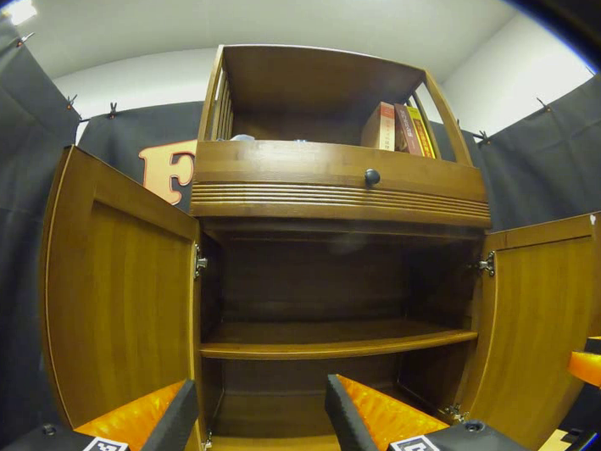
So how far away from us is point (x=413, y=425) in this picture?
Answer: Around 0.074 meters.
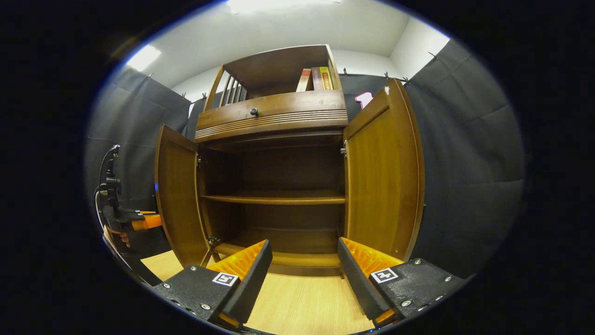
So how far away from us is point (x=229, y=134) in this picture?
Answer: Around 0.452 meters.
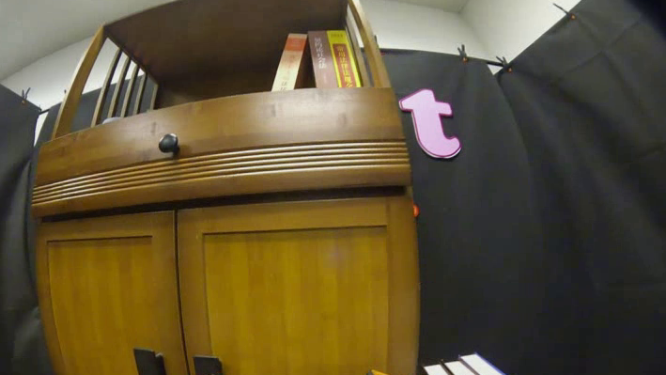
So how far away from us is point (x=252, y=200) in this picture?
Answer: Around 0.341 meters.
